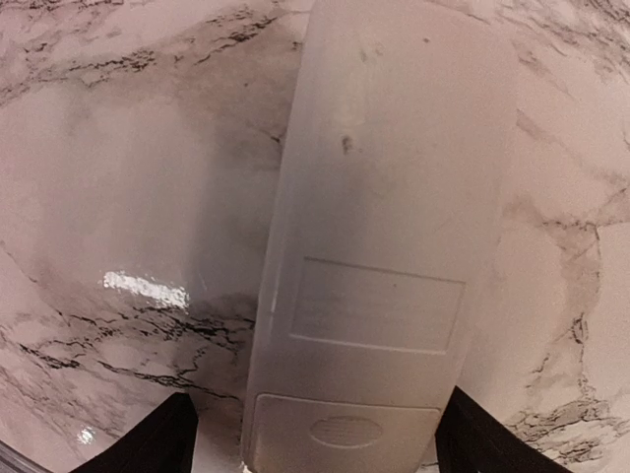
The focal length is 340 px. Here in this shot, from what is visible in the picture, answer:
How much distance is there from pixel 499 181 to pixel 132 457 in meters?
0.10

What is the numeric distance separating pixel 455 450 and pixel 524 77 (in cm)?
11.2

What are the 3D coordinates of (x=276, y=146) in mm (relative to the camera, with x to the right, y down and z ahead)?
(-8, -22, 85)

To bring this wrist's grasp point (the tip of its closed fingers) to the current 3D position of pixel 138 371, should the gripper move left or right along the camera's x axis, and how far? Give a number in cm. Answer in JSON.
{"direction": "left", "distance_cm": 5.6}

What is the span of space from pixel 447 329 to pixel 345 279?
2.8 cm

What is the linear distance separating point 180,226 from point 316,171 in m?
0.04

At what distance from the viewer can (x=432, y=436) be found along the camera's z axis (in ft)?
0.26

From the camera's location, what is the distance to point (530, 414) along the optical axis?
0.320 feet

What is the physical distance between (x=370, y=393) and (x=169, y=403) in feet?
0.17

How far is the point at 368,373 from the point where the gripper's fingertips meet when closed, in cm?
3.0

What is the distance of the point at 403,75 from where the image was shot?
6.5 cm

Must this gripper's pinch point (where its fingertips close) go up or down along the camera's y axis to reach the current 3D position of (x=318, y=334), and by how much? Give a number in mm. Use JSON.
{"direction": "up", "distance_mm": 29}

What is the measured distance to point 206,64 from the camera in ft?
0.27

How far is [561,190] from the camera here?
0.09 meters

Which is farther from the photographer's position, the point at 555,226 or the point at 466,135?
the point at 555,226

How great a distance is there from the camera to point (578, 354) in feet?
0.31

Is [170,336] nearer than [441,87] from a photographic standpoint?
No

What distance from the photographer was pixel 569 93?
8.3 centimetres

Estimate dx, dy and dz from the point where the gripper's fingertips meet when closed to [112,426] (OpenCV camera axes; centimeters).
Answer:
(-7.3, 1.9, 0.2)

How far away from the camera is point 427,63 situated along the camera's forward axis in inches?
2.56

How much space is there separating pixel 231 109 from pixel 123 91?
0.03 metres

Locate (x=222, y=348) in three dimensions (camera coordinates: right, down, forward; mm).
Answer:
(-24, 33, 92)

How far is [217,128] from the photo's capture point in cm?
8.4

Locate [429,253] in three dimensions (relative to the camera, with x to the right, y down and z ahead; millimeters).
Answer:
(26, 4, 70)
